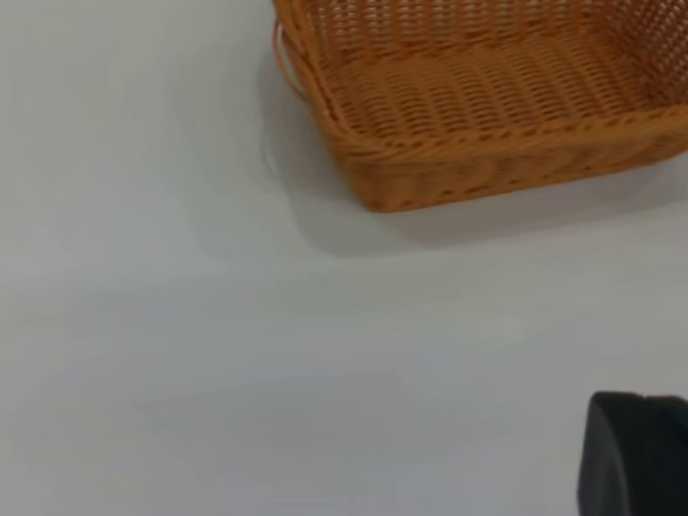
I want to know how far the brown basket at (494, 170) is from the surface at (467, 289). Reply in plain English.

The 3D distance between the brown basket at (494, 170) and the surface at (467, 289) comes to 0.077 m.

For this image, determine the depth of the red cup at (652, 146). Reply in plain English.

This image doesn't seem to have a red cup in it.

